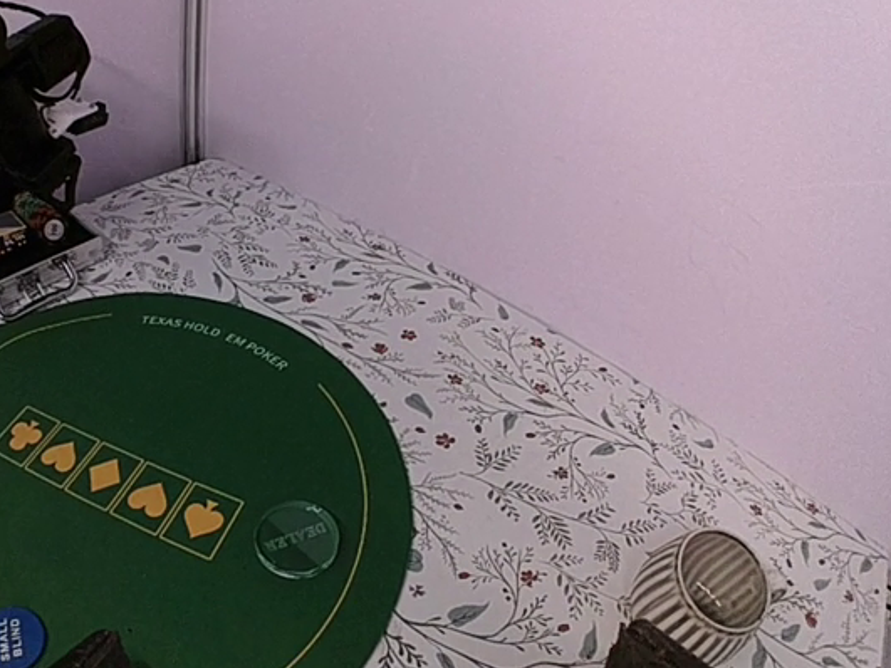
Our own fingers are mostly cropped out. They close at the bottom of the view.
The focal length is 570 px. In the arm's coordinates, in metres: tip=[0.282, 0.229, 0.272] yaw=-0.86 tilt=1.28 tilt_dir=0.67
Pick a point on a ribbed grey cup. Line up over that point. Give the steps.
Ribbed grey cup: pixel (702, 584)
Spot straight below the gripper: below the picture
Offset right in the picture: about 0.280 m
Offset up in the picture: about 0.123 m
Picture right, in the arm's axes = (cos(yaw), sin(yaw)) = (cos(-0.86), sin(-0.86)) = (0.652, -0.758)
Picture up, in the arm's axes = (-sin(yaw), cos(yaw)) = (0.758, 0.652)
Move = offset right * picture right + offset up * picture up = 0.280 * (0.652, -0.758) + 0.123 * (0.758, 0.652) = (0.276, -0.132) m
Target = tip + move = (0.282, 0.229) + (0.276, -0.132) = (0.558, 0.097) m
Length of the move = sqrt(0.276^2 + (-0.132)^2) = 0.306 m
Lined up to begin with (within 0.02 m)? 0.306 >= 0.02, so no
